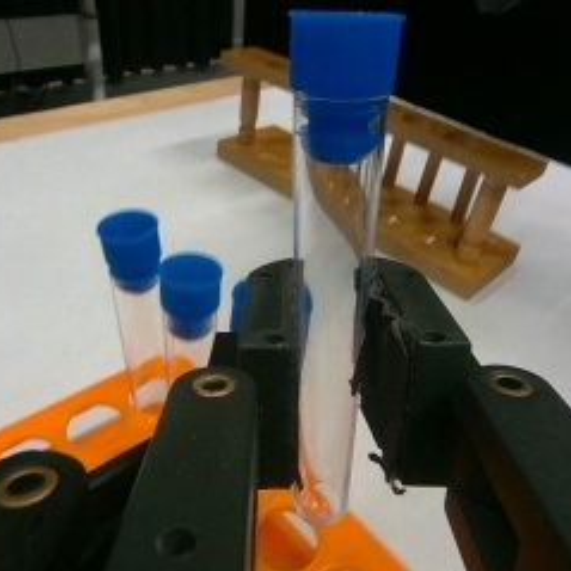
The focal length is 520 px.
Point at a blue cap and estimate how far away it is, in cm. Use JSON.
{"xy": [187, 271], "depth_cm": 13.2}
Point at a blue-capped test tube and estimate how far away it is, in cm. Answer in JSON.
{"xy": [127, 230], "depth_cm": 14.0}
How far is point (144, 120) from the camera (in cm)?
48.4
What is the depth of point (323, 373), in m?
0.08
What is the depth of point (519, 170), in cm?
27.5
